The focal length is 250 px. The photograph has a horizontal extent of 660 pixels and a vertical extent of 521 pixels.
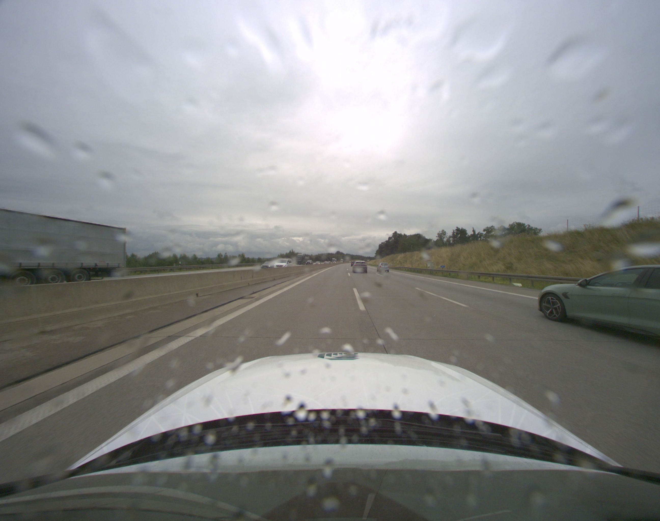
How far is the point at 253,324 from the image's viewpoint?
5908 millimetres

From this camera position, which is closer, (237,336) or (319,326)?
(237,336)

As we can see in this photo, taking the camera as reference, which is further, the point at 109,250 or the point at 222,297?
the point at 109,250

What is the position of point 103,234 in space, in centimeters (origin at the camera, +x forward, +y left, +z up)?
(1636, 1532, 161)

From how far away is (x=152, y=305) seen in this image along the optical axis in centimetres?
781

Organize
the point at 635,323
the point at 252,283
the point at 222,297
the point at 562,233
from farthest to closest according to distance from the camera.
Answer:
1. the point at 562,233
2. the point at 252,283
3. the point at 222,297
4. the point at 635,323

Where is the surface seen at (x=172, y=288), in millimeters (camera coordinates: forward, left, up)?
(8843, 5812, -1028)

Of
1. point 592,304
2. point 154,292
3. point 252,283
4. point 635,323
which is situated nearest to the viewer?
point 635,323

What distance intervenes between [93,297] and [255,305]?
161 inches

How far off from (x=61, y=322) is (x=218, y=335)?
139 inches

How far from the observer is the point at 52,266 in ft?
44.1

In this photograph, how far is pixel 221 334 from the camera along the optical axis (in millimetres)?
5154

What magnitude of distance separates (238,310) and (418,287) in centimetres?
1039

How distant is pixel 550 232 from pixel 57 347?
3169 centimetres

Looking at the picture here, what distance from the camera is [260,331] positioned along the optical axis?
208 inches

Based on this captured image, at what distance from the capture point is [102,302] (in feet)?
20.8

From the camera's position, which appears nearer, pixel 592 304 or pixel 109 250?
pixel 592 304

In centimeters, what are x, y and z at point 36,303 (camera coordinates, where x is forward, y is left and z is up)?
(501, 606, -88)

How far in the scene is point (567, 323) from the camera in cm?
595

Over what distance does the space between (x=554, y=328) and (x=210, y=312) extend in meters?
8.87

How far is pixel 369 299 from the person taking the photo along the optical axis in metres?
9.84

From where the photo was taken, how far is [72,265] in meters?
14.4

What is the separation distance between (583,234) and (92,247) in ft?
115
